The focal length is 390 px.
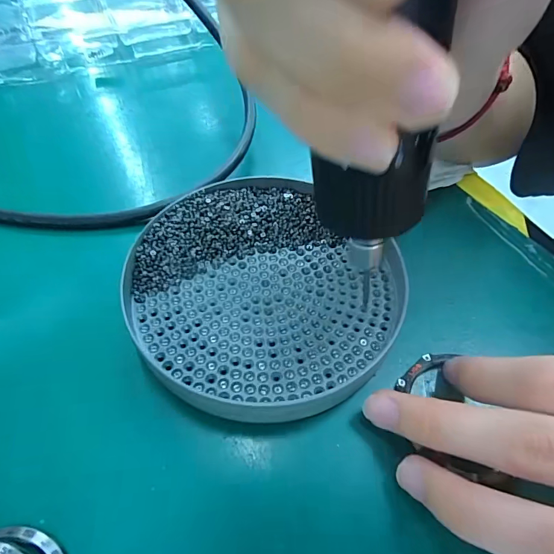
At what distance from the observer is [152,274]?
0.167 m

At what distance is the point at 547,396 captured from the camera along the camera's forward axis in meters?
0.106

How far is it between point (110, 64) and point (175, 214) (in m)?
0.193

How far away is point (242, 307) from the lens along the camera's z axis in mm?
162

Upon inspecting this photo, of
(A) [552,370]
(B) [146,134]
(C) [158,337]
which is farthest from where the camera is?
(B) [146,134]

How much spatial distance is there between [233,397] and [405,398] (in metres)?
0.059

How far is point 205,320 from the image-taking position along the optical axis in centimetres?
15.8

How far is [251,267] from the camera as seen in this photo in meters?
0.175

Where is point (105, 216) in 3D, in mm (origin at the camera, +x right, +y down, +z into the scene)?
(-85, -30, 195)

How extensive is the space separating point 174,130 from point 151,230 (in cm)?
22.3

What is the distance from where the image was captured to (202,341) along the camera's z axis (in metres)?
0.152

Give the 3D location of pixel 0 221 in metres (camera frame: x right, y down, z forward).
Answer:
(-0.138, -0.027, 0.196)

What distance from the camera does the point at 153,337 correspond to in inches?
6.01

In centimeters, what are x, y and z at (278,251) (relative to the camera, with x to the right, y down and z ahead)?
(0.0, -1.2, 18.0)

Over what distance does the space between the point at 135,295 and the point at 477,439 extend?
134 millimetres

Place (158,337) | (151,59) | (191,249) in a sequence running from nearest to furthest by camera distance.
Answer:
(158,337)
(191,249)
(151,59)

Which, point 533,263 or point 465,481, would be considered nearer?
point 465,481

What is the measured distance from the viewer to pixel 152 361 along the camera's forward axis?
0.481 ft

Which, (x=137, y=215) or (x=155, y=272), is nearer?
(x=155, y=272)

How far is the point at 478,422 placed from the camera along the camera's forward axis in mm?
112

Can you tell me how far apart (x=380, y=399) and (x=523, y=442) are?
4.3 cm

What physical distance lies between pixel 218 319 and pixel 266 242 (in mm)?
45

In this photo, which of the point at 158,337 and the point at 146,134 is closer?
the point at 158,337
